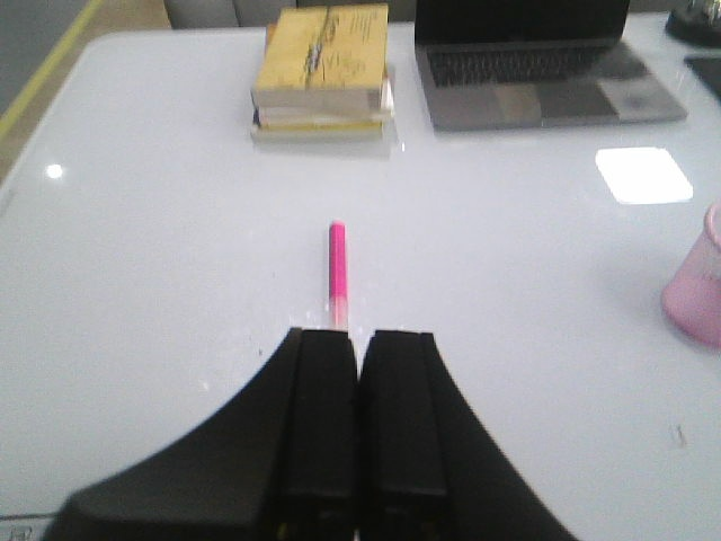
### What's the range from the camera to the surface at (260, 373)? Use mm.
96 millimetres

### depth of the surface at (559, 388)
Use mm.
425 millimetres

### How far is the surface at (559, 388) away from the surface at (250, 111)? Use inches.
19.3 inches

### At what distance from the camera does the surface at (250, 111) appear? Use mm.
702 millimetres

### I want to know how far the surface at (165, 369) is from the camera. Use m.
0.444 metres

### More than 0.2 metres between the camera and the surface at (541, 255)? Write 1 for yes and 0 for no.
1

